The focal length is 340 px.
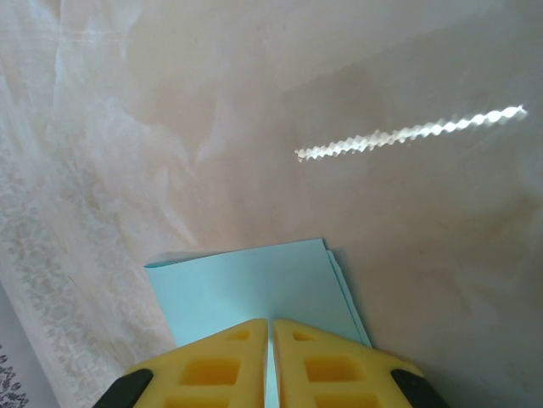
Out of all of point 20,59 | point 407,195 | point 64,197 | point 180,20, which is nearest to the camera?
point 407,195

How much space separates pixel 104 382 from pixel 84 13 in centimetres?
27.6

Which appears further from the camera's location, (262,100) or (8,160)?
(8,160)

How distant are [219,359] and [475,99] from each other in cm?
6.6

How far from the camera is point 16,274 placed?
394mm

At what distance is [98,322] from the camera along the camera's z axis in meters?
0.219

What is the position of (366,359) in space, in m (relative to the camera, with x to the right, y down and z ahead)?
(0.019, 0.031, 0.067)

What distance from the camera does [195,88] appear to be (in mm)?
83

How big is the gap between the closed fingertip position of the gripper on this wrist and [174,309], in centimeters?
5.5

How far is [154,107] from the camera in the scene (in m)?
0.096

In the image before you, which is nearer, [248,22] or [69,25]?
[248,22]

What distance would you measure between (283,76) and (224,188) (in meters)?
0.034

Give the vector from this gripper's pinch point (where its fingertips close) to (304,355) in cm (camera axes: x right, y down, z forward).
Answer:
(0.6, -0.5, -2.5)

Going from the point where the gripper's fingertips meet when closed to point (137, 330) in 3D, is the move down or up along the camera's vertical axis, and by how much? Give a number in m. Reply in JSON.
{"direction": "down", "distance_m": 0.028}

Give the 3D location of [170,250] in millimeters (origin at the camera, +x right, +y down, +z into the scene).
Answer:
(-36, 15, 120)

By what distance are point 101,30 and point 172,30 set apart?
37 mm

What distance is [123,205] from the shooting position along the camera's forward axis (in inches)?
5.22

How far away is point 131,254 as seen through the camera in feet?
0.471

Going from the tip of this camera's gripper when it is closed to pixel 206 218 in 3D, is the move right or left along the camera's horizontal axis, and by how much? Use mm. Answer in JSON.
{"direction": "left", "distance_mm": 20}

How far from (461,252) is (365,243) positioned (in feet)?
0.056

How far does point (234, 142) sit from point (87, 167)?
3.74 inches

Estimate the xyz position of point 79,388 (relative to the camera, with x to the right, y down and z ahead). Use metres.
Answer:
(-0.217, 0.203, 0.371)

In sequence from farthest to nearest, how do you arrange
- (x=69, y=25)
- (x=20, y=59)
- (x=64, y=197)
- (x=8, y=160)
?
(x=8, y=160) → (x=64, y=197) → (x=20, y=59) → (x=69, y=25)

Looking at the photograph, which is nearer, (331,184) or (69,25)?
(331,184)

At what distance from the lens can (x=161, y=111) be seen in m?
0.095

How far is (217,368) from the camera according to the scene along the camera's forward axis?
0.232 feet

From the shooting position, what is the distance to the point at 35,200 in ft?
0.727
